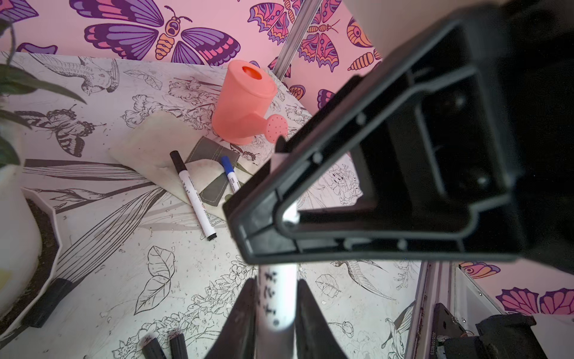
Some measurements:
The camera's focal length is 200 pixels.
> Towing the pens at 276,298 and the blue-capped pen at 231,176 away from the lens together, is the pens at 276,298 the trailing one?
Yes.
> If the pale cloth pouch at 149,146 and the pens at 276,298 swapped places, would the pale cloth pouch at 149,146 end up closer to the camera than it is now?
Yes.
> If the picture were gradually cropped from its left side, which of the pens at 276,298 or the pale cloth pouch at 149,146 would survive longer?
The pens.
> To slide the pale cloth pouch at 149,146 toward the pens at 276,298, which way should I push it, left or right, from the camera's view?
Right.
